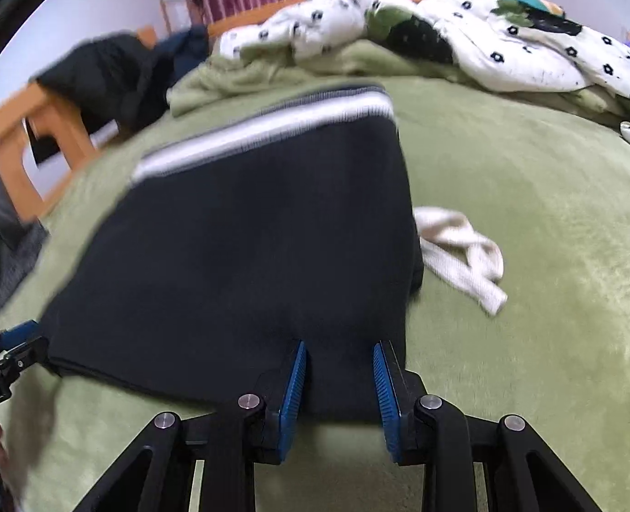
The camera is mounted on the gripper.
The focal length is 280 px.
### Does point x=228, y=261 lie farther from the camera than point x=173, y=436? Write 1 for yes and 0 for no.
1

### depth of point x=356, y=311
Roughly 0.126 m from the viewpoint.

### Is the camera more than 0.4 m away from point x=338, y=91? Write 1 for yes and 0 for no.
0

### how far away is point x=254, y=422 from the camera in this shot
Estimated at 0.069 m.

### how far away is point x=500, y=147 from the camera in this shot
It's 0.243 m away.

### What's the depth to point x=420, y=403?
About 0.070 m.

